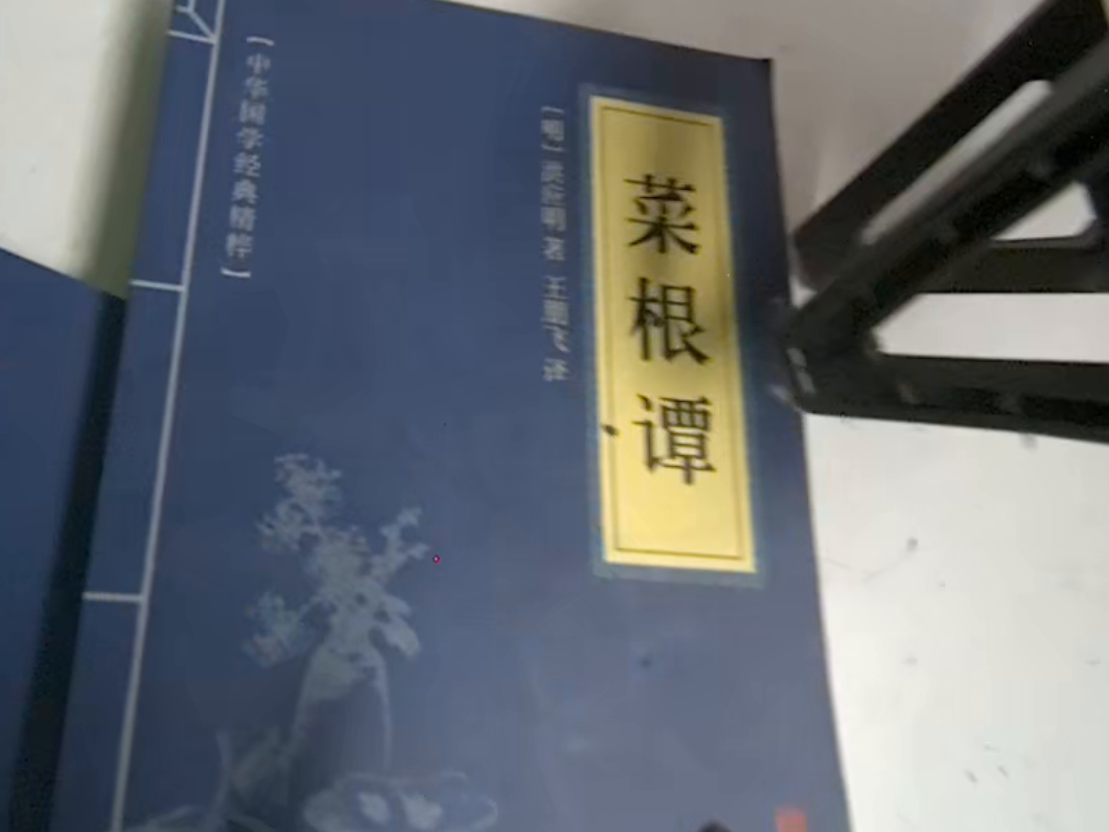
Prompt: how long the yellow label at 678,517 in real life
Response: roughly 9.3 centimeters

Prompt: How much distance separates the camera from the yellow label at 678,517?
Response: roughly 17.5 centimeters

